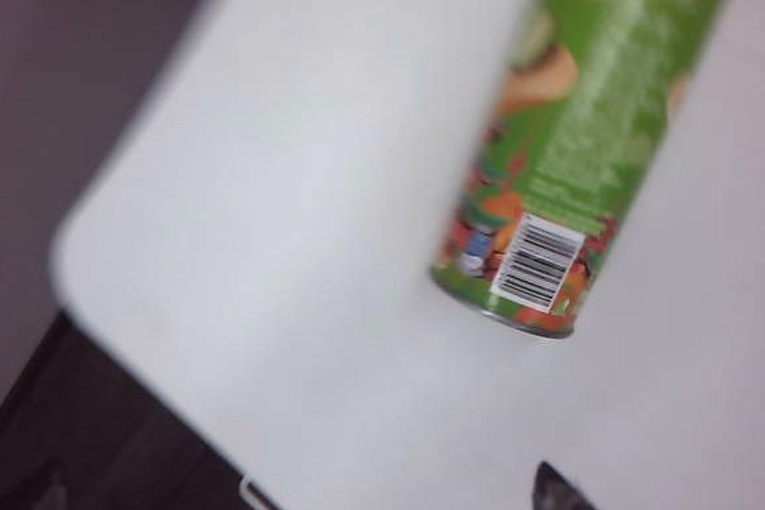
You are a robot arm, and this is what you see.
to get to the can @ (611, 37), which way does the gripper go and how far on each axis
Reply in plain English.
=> Move 9.5 cm to the right, 4.1 cm up and 14.7 cm forward.
